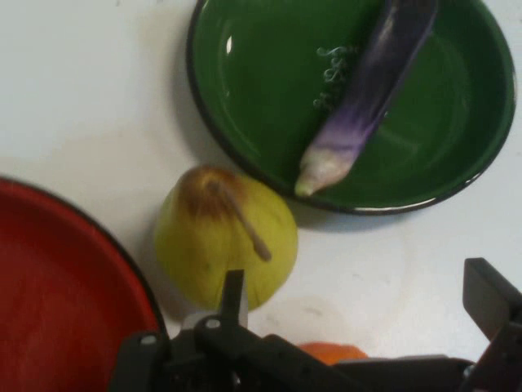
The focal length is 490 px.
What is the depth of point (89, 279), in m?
0.279
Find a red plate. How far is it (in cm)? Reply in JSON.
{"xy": [58, 309], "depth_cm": 27.6}
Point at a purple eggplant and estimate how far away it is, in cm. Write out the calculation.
Position in the image: (367, 106)
Edges: (348, 87), (387, 107)
Size in the image = √((387 − 348)² + (107 − 87)²) = 44 px
Physical size ≈ 2.8 cm
Distance from the camera = focal length × physical size ÷ size in the image = 490 × 2.8 ÷ 44 = 31.2 cm
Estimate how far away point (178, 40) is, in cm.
35.4
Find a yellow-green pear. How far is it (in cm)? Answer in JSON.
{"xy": [224, 237], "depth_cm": 22.4}
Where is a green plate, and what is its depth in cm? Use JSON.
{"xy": [245, 98], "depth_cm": 34.0}
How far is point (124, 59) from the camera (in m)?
0.342
